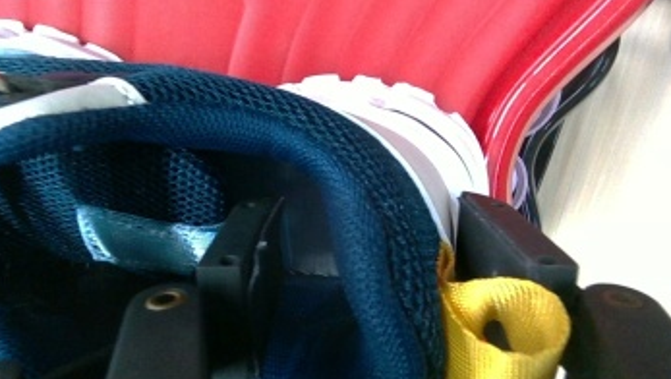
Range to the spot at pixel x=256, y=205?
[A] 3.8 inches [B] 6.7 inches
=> A
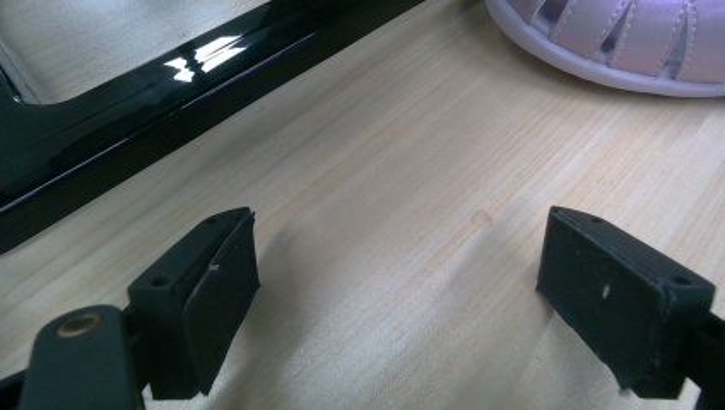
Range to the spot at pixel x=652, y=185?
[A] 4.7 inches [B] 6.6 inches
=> A
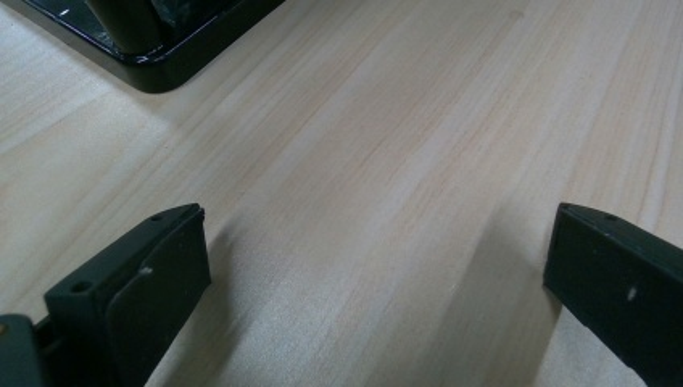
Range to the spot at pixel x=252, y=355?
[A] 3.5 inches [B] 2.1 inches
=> A
